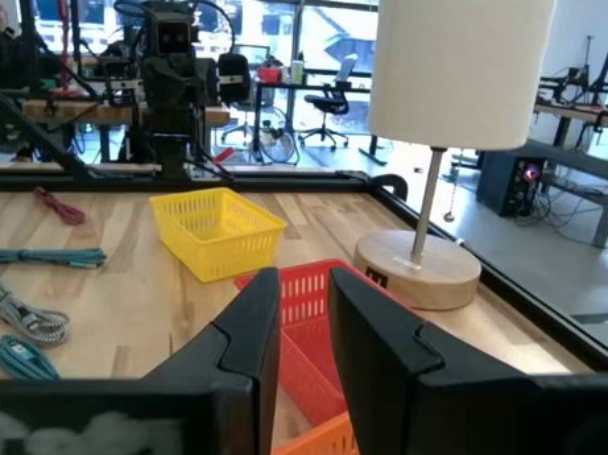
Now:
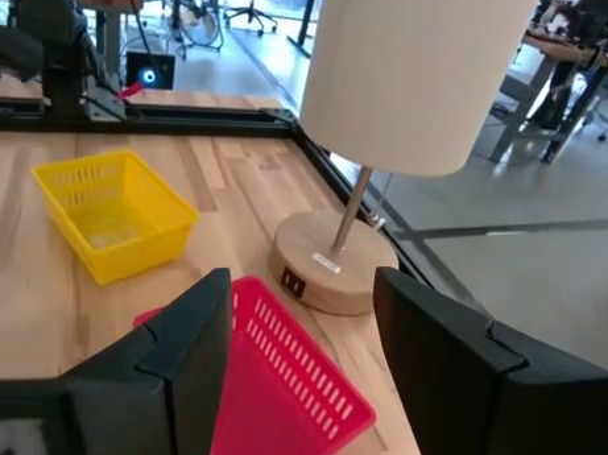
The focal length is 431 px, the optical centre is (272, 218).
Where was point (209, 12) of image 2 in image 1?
[285, 134]
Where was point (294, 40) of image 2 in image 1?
[366, 151]
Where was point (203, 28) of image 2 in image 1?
[281, 147]
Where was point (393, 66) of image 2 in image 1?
[439, 56]
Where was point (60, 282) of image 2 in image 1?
[169, 280]
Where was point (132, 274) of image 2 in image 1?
[229, 277]
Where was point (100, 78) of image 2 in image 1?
[199, 148]
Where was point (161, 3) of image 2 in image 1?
[243, 132]
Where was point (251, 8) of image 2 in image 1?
[323, 128]
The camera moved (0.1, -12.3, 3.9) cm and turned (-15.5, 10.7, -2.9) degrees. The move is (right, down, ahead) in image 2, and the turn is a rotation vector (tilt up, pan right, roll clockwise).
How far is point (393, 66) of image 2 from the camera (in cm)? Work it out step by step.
Match in image 1: (439, 56)
Lens distortion: small
With the camera's turn undone = (439, 56) rotated by (15.5, -10.7, 2.9) degrees = (380, -73)
Disparity in y = -73 - 66 = -139 px
Pixels from centre = -73 - 218 = -291 px
Depth = (focal length * move down - pixels from centre * move ahead) / disparity = (431 * (-12.3) - (-291) * 3.9) / (-139) = (-5301.3 - (-1134.9)) / (-139) = -4166.4 / (-139) = 30.0 cm
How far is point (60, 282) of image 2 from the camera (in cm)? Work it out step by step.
Match in image 1: (169, 280)
Lens distortion: small
With the camera's turn undone = (169, 280) rotated by (15.5, -10.7, 2.9) degrees = (78, 155)
Disparity in y = 155 - 282 = -127 px
Pixels from centre = 155 - 218 = -63 px
Depth = (focal length * move down - pixels from centre * move ahead) / disparity = (431 * (-12.3) - (-63) * 3.9) / (-127) = (-5301.3 - (-245.7)) / (-127) = -5055.6 / (-127) = 39.8 cm
